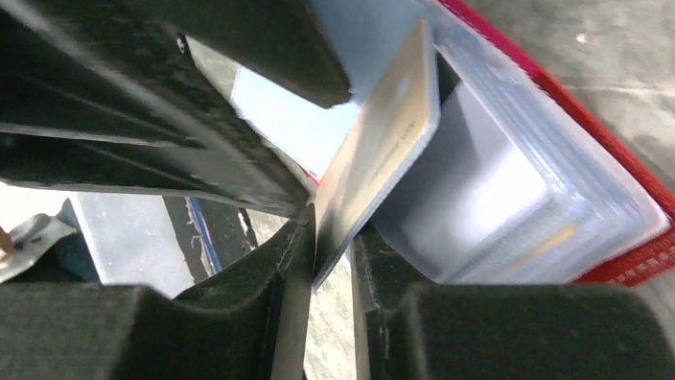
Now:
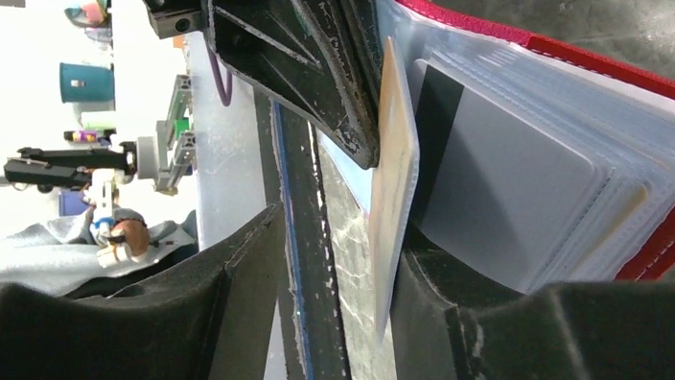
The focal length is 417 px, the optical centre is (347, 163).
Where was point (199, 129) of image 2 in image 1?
hidden
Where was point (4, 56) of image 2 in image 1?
out of view
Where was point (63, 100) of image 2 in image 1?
out of view
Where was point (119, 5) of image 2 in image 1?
out of view
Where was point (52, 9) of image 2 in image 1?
out of view
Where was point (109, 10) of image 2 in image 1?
out of view
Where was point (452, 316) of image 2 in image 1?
on the gripper
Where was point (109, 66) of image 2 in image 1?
out of view
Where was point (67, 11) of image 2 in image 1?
out of view
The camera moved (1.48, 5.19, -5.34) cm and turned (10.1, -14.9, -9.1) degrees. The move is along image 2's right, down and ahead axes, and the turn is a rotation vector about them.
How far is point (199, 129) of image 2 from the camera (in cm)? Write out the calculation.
Same point in image 1: hidden, so can't triangulate
Depth ≈ 74.7 cm
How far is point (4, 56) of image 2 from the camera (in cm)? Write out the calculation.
Same point in image 1: out of view, so can't triangulate
Depth ≈ 241.0 cm
